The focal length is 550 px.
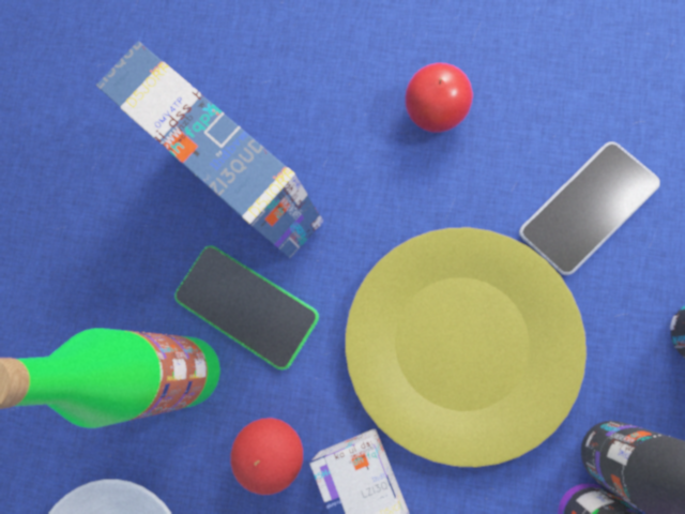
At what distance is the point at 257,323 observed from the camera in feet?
1.998

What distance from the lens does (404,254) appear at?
595 mm

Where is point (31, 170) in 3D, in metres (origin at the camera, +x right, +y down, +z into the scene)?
(-0.383, -0.106, 0.683)

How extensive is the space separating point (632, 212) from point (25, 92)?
0.736 meters

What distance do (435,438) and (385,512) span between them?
91 mm

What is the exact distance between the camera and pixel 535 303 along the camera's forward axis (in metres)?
0.578

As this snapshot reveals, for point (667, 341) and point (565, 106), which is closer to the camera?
point (667, 341)

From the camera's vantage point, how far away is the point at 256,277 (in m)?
0.618

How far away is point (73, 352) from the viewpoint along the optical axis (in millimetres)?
397

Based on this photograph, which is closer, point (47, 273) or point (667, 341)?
point (667, 341)

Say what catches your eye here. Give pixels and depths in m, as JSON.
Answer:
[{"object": "phone", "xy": [589, 208], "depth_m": 0.591}, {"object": "plate", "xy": [466, 347], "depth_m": 0.583}, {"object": "bottle", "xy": [112, 377], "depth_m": 0.409}]

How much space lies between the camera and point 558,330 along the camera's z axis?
0.567 metres

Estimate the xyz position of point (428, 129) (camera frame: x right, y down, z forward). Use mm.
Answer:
(94, -139, 603)

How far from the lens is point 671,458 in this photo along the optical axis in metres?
0.410

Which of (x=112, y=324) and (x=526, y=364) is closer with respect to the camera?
(x=526, y=364)

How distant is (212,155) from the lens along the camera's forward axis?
478mm

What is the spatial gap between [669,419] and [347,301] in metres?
0.345

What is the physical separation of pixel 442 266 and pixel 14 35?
624mm
